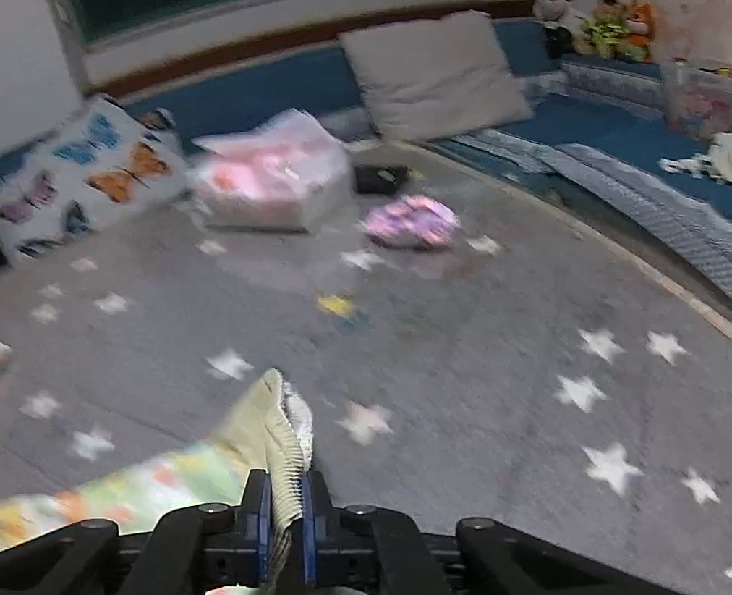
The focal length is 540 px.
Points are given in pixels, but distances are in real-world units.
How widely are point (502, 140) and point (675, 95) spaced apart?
631mm

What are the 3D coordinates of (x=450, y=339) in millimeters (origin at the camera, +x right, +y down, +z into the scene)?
(45, 22, 285)

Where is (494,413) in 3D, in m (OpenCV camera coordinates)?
(0.058, 0.051, 0.233)

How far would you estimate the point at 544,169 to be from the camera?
1.445m

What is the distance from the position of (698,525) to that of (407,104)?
182.0cm

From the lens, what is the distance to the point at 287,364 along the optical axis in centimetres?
28.8

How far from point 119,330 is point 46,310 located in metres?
0.117

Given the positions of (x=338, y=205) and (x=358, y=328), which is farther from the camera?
(x=338, y=205)

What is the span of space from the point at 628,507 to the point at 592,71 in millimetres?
2087

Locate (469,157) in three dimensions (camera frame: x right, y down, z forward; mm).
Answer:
(333, -441, 1640)

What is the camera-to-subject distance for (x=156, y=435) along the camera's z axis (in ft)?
0.824

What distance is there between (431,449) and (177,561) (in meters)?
0.160

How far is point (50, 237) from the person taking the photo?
134.2 cm

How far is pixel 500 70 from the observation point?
186.7 centimetres

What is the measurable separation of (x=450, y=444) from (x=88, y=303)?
0.326 meters

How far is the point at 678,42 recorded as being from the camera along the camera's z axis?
1.566 metres

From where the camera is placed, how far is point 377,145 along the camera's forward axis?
63.2 centimetres

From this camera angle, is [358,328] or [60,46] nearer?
[358,328]

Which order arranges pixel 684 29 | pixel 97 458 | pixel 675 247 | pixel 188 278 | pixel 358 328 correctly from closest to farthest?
1. pixel 97 458
2. pixel 358 328
3. pixel 188 278
4. pixel 675 247
5. pixel 684 29

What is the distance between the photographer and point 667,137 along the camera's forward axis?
1.472 metres

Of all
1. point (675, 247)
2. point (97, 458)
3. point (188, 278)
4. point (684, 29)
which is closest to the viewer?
point (97, 458)

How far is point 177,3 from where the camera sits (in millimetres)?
2241

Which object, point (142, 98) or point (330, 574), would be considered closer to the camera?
point (330, 574)
